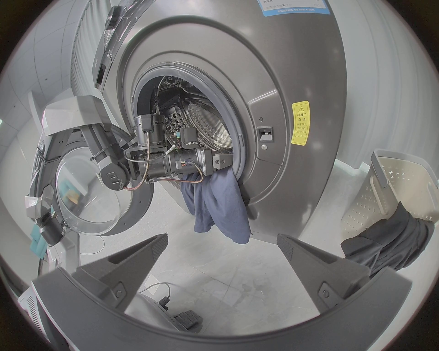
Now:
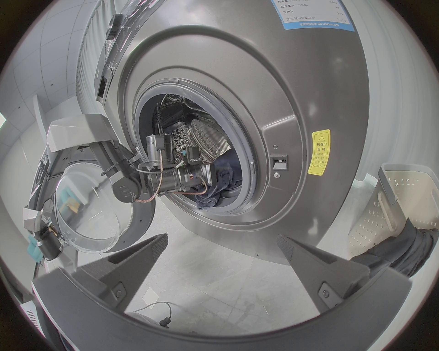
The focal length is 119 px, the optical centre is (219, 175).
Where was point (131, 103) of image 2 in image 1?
[130, 87]
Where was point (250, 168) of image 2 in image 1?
[240, 140]
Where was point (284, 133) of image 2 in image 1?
[268, 106]
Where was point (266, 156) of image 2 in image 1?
[253, 129]
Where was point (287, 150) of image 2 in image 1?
[271, 122]
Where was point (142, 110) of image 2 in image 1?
[140, 92]
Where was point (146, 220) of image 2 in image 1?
[145, 201]
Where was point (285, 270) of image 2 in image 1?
[278, 250]
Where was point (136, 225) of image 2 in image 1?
[136, 207]
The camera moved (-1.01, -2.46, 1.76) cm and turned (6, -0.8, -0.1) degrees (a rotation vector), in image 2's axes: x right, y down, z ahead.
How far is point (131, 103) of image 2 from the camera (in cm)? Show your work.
Match in image 1: (130, 87)
Lens distortion: too large to triangulate
Estimated depth ≈ 20.9 cm
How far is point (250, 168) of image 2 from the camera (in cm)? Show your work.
Match in image 1: (240, 140)
Lens distortion: small
Corrected for the turn = (240, 140) rotated by (-6, 0.8, 0.1) degrees = (241, 153)
Shift in y = 153 - 168 = -15 px
Pixels from centre = 153 - 175 = -22 px
Depth = (focal length · move down - pixels from centre · move ahead) / shift = (119 · (-2.46) - (-22) · 1.76) / (-15) = (-292.74 - (-38.72)) / (-15) = -254.02 / (-15) = 16.9 cm
